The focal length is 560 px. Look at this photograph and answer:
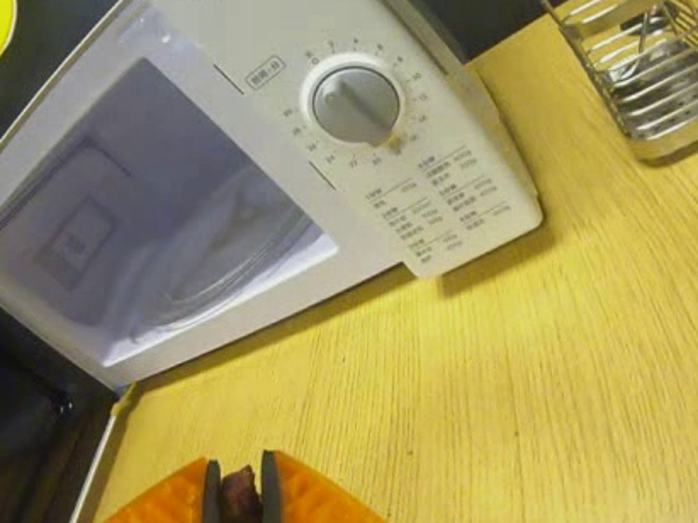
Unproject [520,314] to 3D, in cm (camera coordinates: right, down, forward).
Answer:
(8.6, 3.0, 26.7)

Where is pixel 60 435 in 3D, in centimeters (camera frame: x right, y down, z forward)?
(-23.2, 17.1, 39.7)

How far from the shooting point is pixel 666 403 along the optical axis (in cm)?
18.4

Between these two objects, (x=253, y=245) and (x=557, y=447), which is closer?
(x=557, y=447)

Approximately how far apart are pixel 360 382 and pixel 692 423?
0.600ft

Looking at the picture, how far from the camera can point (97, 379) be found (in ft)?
1.498

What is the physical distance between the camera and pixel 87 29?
0.650m

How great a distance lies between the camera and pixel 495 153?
0.859 ft

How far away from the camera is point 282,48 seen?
229 millimetres

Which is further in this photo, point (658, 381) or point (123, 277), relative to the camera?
point (123, 277)

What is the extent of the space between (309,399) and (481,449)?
0.125 m

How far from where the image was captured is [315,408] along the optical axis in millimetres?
314

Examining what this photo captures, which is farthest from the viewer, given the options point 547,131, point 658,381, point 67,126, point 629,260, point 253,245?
point 253,245

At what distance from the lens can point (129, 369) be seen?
451 mm

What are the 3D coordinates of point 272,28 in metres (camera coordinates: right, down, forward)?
(-0.030, -0.117, 0.223)

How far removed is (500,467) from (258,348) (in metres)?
0.225

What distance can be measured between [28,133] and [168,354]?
23.4 centimetres

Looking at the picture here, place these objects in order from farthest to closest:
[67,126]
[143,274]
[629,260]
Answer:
[143,274] → [67,126] → [629,260]

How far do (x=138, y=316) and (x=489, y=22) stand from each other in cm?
51.5

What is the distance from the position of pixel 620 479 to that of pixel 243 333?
0.978ft

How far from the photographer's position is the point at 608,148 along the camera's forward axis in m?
0.305

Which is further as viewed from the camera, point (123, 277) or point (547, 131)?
point (123, 277)

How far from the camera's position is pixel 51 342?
426mm
